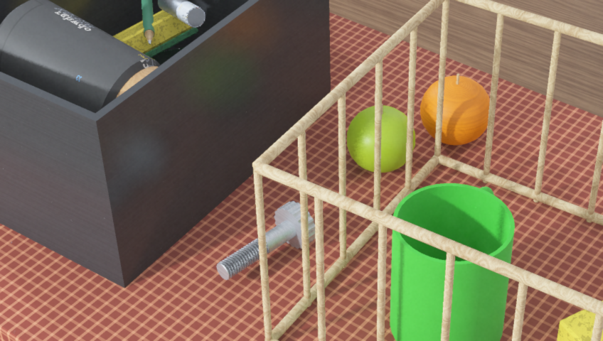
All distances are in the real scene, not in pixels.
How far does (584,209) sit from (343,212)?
21.9 centimetres

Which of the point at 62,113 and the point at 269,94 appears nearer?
the point at 62,113

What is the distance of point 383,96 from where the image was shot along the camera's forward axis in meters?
1.161

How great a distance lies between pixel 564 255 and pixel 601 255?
3.0 cm

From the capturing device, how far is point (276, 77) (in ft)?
3.443

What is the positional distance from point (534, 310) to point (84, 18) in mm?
490

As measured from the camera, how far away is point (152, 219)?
3.166 feet

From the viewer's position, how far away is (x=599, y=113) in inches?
99.44

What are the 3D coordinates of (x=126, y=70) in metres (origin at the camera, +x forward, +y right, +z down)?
(0.932, -0.137, -0.078)

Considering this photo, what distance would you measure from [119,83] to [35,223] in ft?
0.503

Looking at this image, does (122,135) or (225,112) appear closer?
(122,135)

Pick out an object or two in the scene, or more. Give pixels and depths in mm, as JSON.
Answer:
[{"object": "mug", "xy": [426, 274], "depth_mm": 841}]

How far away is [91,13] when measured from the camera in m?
1.111

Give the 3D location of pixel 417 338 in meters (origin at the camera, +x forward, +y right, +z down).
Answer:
(0.887, 0.087, 0.125)

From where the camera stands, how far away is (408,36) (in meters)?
2.776

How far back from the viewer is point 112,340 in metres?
0.923

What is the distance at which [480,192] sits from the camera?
886 mm

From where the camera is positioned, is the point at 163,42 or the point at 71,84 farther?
the point at 163,42
